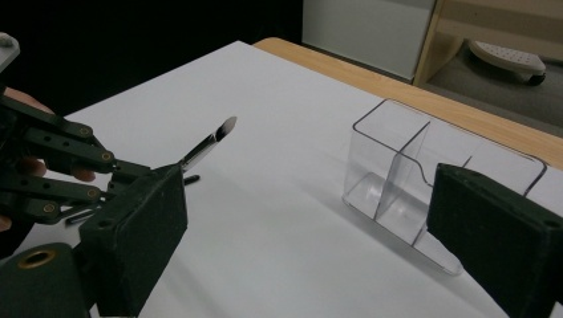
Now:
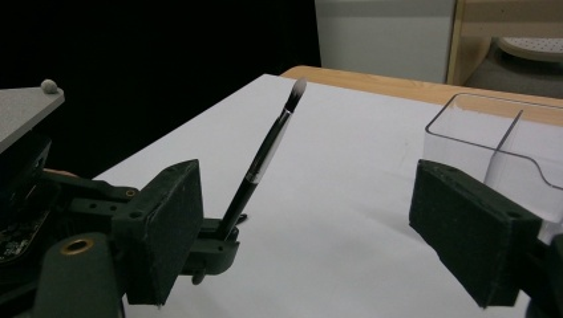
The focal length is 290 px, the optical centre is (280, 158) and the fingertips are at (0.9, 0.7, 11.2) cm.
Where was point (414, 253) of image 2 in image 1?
[334, 225]
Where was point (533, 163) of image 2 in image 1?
[418, 166]
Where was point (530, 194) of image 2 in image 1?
[415, 188]
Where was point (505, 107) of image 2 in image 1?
[417, 117]
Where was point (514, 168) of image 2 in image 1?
[408, 168]
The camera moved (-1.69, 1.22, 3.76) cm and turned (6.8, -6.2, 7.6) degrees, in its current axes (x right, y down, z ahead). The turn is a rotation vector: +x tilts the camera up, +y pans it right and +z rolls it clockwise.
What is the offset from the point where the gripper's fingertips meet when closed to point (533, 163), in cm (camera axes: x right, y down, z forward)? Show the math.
In image 1: (418, 166)
Lens distortion: small
With the camera's turn undone = (418, 166) rotated by (-6.8, 6.2, -7.6) degrees = (462, 180)
Shift in x = 462 - 533 = -71 px
Pixels from centre = 462 - 280 = 182 px
Depth = (focal length · move right - pixels from centre · move ahead) / shift = (290 · (-1.69) - 182 · 3.76) / (-71) = (-490.1 - 684.32) / (-71) = -1174.42 / (-71) = 16.5 cm
Right of the camera = (x - centre x) · depth / focal length = (533 - 280) · 16.5 / 290 = 14.4 cm
Down from the camera = (y - centre y) · depth / focal length = (163 - 158) · 16.5 / 290 = 0.3 cm
From the fingertips = (right, down, depth) - fingertips = (14.4, 0.3, 16.5) - (0.9, 0.7, 11.2) = (13.5, -0.4, 5.3) cm
If I closed now, would that point be between the fingertips? no
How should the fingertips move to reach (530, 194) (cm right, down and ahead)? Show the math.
In image 1: (415, 188)
Lens distortion: small
With the camera's turn undone = (415, 188) rotated by (-6.8, 6.2, -7.6) degrees = (463, 204)
Shift in x = 463 - 530 = -67 px
Pixels from centre = 463 - 280 = 183 px
Depth = (focal length · move right - pixels from centre · move ahead) / shift = (290 · (-1.69) - 183 · 3.76) / (-67) = (-490.1 - 688.08) / (-67) = -1178.18 / (-67) = 17.6 cm
Right of the camera = (x - centre x) · depth / focal length = (530 - 280) · 17.6 / 290 = 15.2 cm
Down from the camera = (y - centre y) · depth / focal length = (194 - 158) · 17.6 / 290 = 2.2 cm
From the fingertips = (right, down, depth) - fingertips = (15.2, 2.2, 17.6) - (0.9, 0.7, 11.2) = (14.3, 1.5, 6.4) cm
If I closed now, would that point be between the fingertips? no
